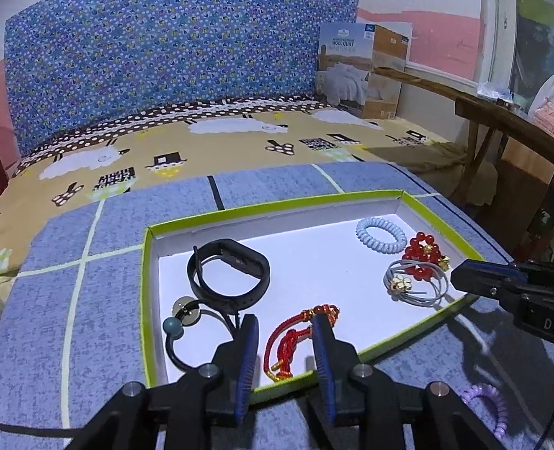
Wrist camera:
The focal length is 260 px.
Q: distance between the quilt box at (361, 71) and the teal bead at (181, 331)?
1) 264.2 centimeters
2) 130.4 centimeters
2)

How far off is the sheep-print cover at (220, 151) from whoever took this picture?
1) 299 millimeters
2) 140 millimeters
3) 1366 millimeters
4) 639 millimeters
4)

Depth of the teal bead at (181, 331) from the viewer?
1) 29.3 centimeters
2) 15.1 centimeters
2)

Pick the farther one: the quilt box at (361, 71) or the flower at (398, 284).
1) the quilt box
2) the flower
1)

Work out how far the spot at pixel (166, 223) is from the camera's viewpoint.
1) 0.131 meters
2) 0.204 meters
2)

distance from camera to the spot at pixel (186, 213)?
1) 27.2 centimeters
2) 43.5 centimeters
1)

